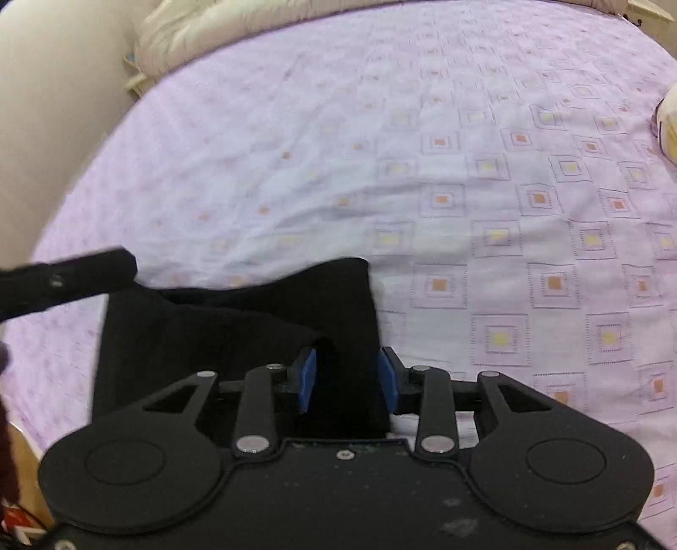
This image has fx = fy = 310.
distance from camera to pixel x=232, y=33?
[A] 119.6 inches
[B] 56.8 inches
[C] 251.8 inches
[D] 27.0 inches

D

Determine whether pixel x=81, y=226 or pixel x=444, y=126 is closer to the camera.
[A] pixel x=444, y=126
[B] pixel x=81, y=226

A

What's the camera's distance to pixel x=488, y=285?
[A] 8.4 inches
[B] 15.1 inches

A

